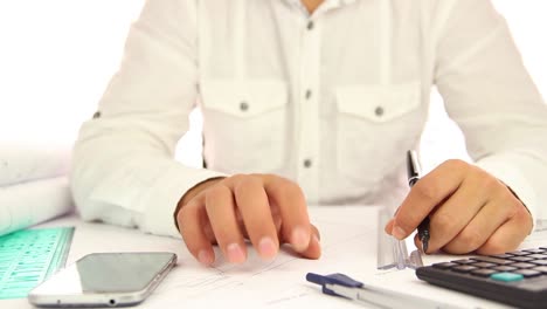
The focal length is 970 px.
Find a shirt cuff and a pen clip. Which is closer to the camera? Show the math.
Shirt cuff: pixel (171, 198), depth ~ 92.0 cm
Pen clip: pixel (332, 281), depth ~ 67.2 cm
Compare the depths: 67.2 < 92.0
Closer to the camera: pen clip
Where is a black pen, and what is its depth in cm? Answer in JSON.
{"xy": [410, 182], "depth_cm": 87.7}
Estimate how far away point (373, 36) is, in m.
1.212
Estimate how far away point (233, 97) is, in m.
1.222
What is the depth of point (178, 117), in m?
1.200
